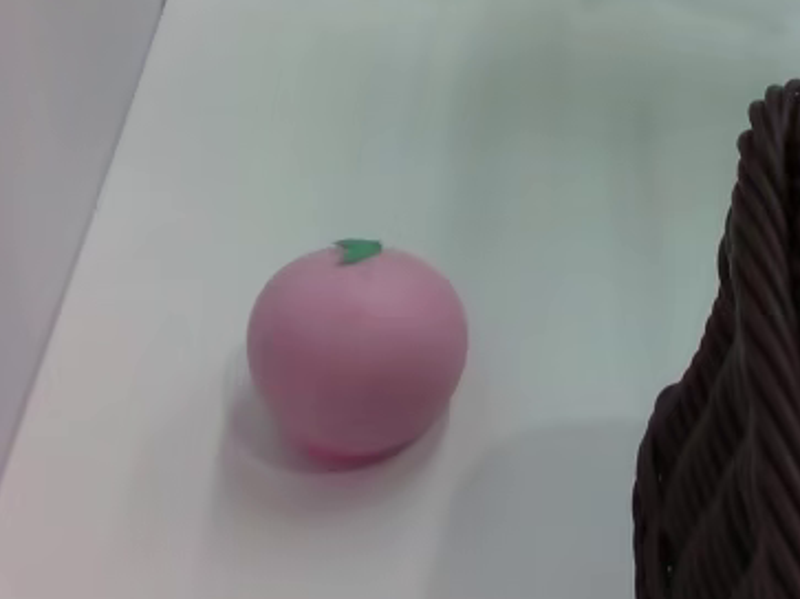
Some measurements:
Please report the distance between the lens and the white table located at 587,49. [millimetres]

The distance between the lens and the white table located at 587,49 is 565 mm.

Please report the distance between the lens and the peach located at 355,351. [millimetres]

The distance between the lens and the peach located at 355,351 is 364 mm.

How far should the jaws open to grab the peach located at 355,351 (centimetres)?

The true width of the peach located at 355,351 is 6.5 cm.

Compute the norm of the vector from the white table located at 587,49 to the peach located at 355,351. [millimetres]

As the crow flies, the white table located at 587,49 to the peach located at 355,351 is 235 mm.

